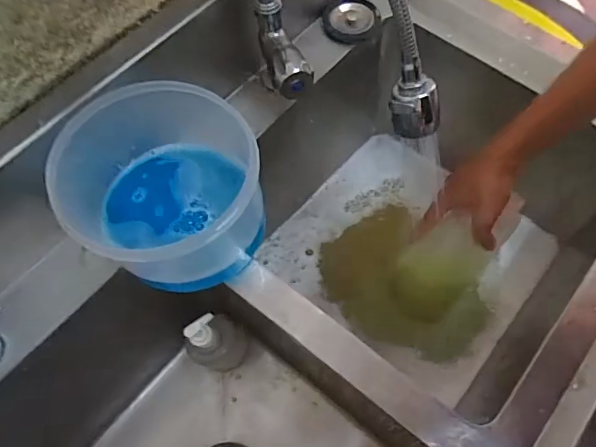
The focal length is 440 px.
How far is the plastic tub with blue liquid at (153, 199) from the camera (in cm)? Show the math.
Edges: (45, 188), (262, 188)
Actual span ~ 22.3 cm
Span in the image = 262 - 45 = 217 px
Distance = focal length * actual span / span in the image = 440 * 22.3 / 217 = 45.2 cm
